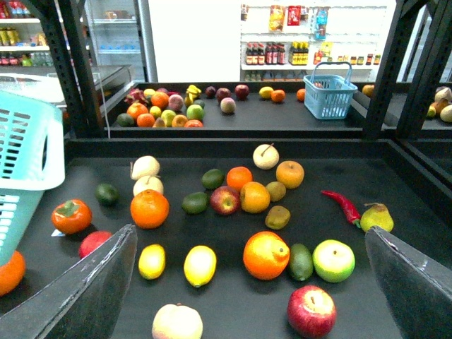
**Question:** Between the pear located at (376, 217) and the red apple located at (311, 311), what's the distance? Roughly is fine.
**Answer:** Approximately 13 inches.

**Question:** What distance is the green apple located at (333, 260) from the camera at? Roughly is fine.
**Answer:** Approximately 22 inches.

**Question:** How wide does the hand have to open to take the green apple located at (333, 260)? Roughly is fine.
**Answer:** Approximately 3 inches.

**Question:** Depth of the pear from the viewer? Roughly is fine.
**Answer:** Approximately 27 inches.

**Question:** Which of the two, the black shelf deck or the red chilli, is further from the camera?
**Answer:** The black shelf deck.

